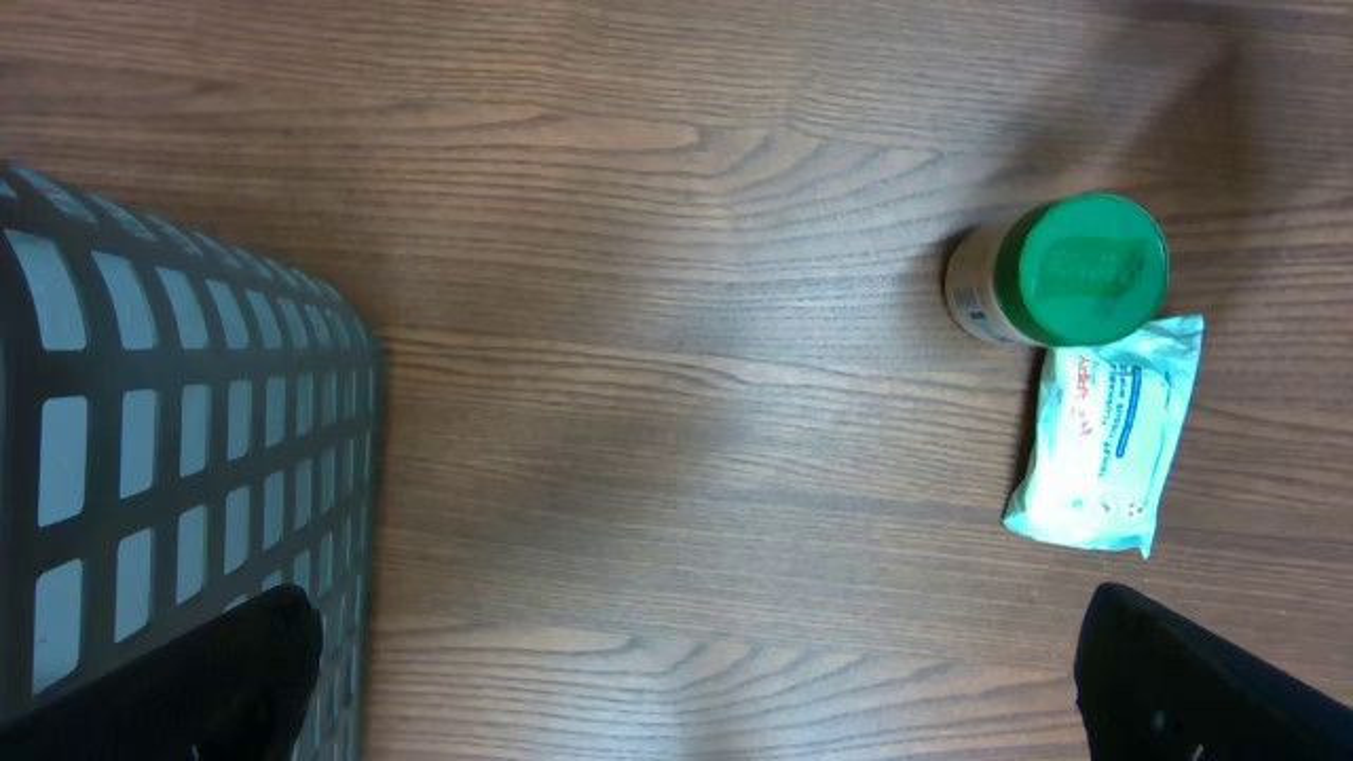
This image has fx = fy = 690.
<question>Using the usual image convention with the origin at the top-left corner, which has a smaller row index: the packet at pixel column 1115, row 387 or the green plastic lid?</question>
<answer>the green plastic lid</answer>
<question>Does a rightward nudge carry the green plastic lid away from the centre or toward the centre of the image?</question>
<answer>away from the centre</answer>
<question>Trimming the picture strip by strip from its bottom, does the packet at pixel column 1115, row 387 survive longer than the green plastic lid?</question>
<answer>no</answer>
